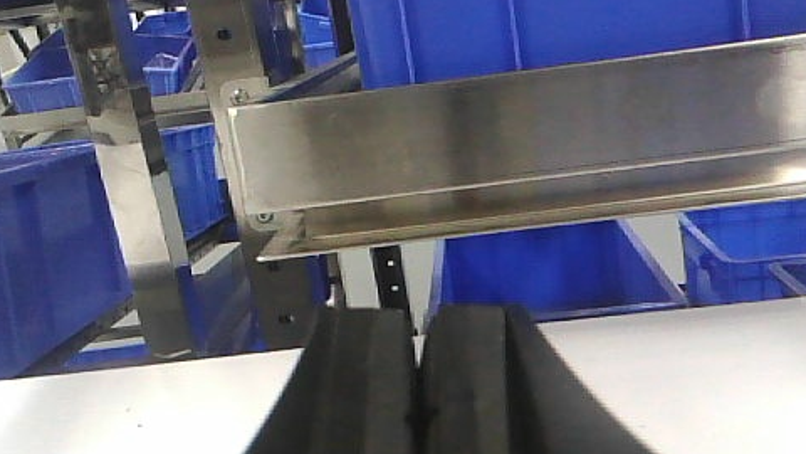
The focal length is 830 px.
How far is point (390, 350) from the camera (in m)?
0.101
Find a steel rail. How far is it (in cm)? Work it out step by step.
Location: (588, 130)
Opposite edges: (587, 65), (605, 217)
Size in the image = sqrt((605 - 587)^2 + (217 - 65)^2) = 153 px
Physical size: about 10.2 cm
Distance = focal length * physical size / size in the image = 830 * 10.2 / 153 = 55.3 cm
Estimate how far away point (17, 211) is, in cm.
70.0
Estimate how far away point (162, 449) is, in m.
0.483
